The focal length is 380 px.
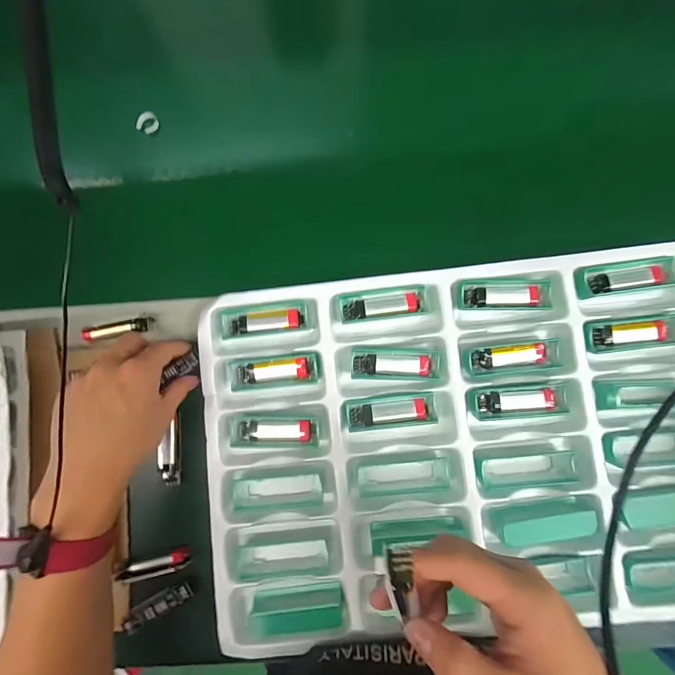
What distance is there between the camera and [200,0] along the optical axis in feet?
2.700

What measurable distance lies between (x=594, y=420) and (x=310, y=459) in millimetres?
252

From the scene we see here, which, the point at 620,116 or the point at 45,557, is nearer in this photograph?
the point at 45,557

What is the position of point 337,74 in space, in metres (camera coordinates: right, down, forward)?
(0.001, -0.672, 0.971)

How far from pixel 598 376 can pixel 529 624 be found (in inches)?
9.23

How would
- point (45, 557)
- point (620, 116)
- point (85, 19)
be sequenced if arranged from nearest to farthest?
point (45, 557), point (85, 19), point (620, 116)

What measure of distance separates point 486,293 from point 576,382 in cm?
11.1

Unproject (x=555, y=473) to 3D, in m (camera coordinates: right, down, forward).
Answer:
(0.194, 0.121, 0.339)

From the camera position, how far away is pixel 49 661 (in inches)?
9.52

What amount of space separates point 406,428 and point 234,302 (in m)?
0.198

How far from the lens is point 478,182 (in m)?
0.937

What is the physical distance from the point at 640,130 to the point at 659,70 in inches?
3.36

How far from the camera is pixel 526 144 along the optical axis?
836 millimetres

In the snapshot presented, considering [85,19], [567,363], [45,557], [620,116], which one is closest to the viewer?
[45,557]

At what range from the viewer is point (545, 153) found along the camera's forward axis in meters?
0.807

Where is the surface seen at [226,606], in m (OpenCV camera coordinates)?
(-0.095, 0.232, 0.327)

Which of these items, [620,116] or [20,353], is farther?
[620,116]

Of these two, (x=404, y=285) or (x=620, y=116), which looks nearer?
(x=404, y=285)

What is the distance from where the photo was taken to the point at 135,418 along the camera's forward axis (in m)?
0.278

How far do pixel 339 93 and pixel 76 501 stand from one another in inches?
42.20

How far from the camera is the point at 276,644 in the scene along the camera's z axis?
329 millimetres

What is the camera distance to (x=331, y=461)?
0.341 m

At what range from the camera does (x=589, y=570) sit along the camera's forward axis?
328 mm
